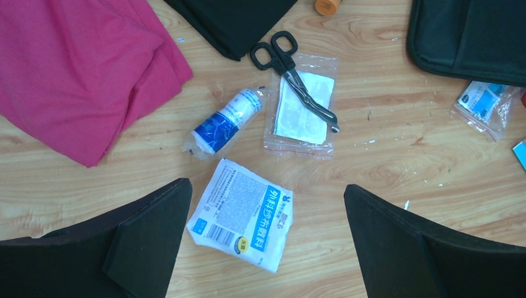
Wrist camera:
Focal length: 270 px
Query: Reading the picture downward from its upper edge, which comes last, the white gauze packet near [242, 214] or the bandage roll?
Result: The white gauze packet.
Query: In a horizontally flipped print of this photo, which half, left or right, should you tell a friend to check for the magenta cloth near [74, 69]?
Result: Right.
